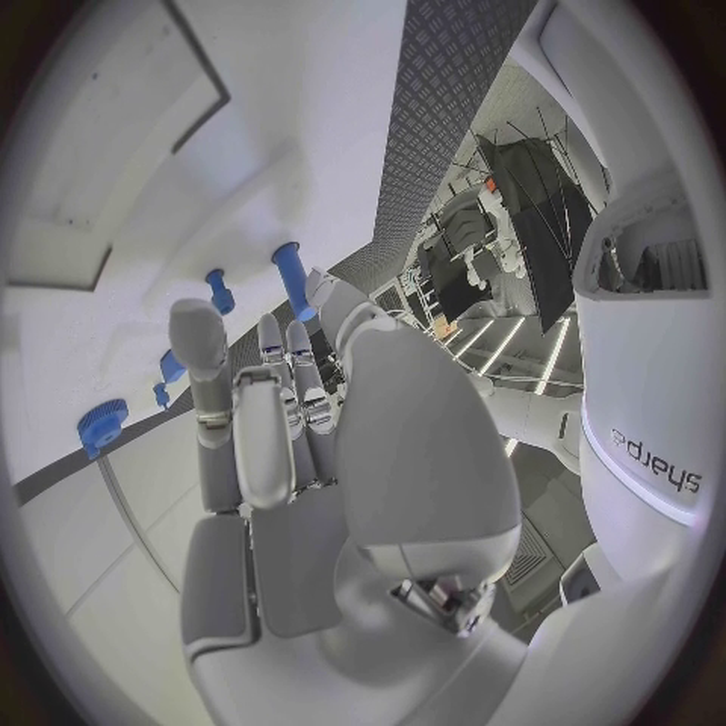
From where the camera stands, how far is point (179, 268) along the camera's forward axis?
3.01 inches

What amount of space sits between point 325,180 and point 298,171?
24 mm

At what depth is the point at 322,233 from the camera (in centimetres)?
15.5

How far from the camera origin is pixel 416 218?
256 mm

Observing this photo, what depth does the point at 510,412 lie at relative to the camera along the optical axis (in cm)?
35.4

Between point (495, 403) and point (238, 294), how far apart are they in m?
0.49

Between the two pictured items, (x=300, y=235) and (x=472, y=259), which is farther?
(x=472, y=259)

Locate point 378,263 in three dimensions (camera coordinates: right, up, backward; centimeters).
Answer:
(4.2, 14.9, -36.8)

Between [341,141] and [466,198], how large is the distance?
1.64 m

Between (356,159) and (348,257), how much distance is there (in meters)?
0.16

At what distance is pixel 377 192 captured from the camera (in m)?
0.15

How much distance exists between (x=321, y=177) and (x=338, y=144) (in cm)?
2.0

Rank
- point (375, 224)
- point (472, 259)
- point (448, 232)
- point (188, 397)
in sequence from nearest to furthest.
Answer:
point (375, 224), point (188, 397), point (448, 232), point (472, 259)

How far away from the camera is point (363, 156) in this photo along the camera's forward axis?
0.326 ft

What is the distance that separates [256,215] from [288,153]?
0.03 metres

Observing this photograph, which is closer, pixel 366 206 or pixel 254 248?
pixel 254 248

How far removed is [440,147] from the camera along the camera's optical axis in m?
0.12

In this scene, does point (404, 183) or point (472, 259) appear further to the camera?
point (472, 259)

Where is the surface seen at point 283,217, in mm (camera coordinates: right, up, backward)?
(-44, 71, -108)

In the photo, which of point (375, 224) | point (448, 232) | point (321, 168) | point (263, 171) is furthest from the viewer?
point (448, 232)

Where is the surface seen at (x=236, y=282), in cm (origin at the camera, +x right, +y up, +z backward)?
(-8.8, 4.7, -13.0)

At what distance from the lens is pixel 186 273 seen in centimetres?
8.3

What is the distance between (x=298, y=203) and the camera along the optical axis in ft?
0.35
